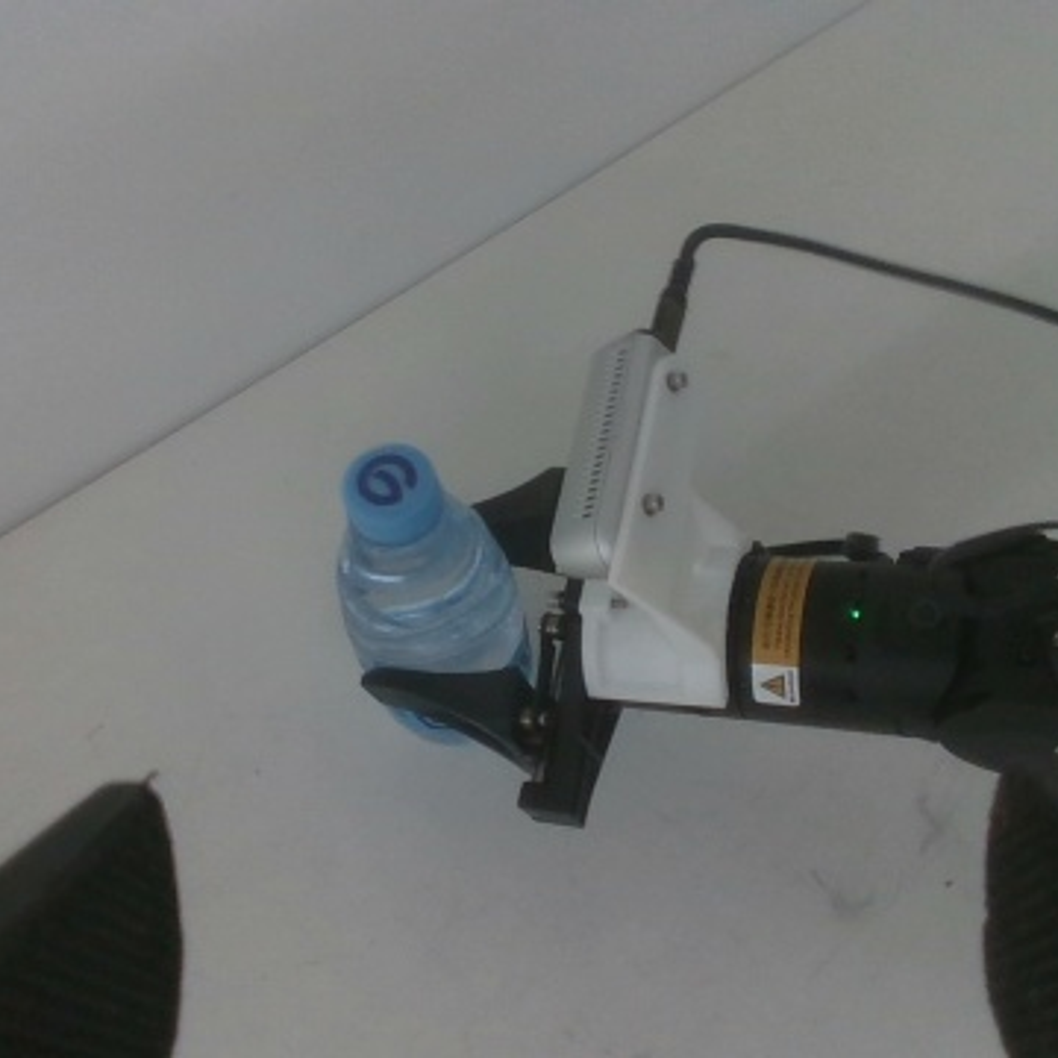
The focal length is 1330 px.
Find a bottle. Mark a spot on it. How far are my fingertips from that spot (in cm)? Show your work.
Where the fingertips would meet: pixel (590, 855), depth ≈ 11.9 cm
Bottle: pixel (427, 583), depth ≈ 46.2 cm
Forward = object depth - fingertip depth = 46.2 - 11.9 = 34.3 cm
Right of the fingertips ≈ -4.6 cm
Down from the fingertips ≈ -1.2 cm
Total distance = √(forward² + right² + down²) = √(34.3² + (-4.6)² + (-1.2)²) = 34.6 cm
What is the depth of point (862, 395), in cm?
64.0
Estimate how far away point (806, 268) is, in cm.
68.3
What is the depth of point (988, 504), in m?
0.60
